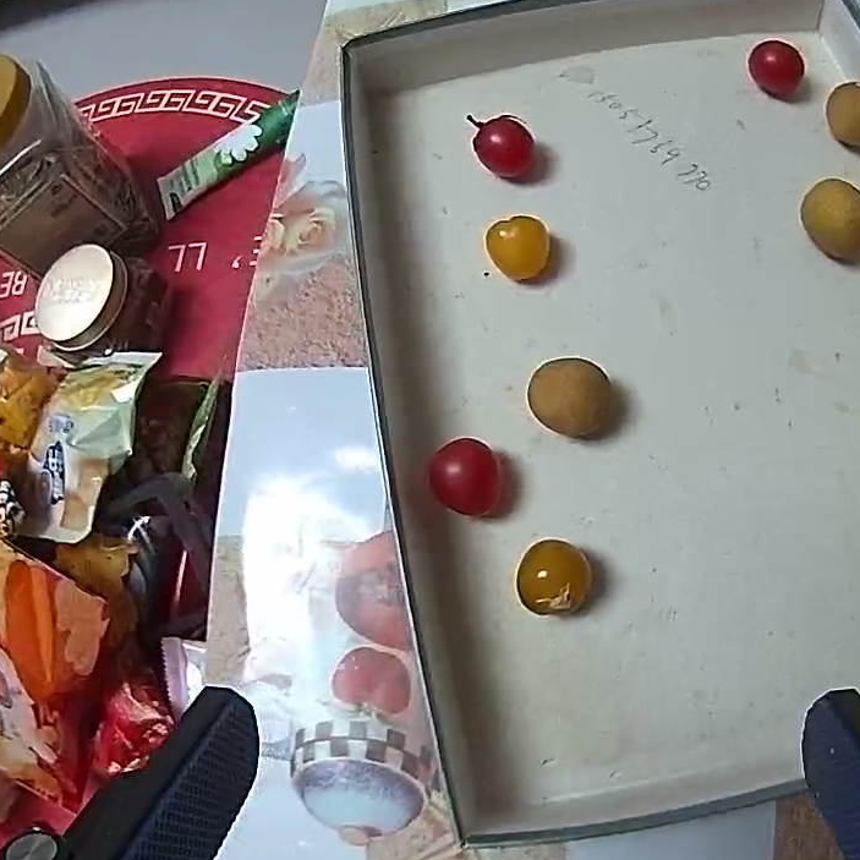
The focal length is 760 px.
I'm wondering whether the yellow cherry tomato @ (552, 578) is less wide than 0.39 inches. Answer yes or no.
No.
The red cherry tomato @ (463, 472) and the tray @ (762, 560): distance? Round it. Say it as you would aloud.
Four inches.
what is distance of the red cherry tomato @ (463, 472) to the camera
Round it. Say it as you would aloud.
Nine inches.
